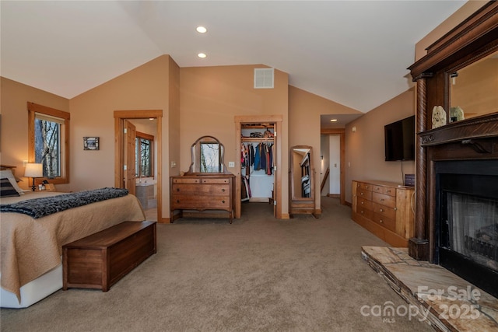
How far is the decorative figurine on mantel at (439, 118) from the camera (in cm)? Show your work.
Opposite edges: (438, 105), (438, 127)
True span ≈ 19.7 cm
Span in the image = 127 - 105 = 22 px
Focal length ≈ 210 px
Depth = focal length · true span / span in the image = 210 · 19.7 / 22 = 188.0 cm
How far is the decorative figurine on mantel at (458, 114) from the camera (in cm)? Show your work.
Opposite edges: (457, 106), (457, 121)
True span ≈ 12.8 cm
Span in the image = 121 - 106 = 15 px
Depth = focal length · true span / span in the image = 210 · 12.8 / 15 = 179.2 cm
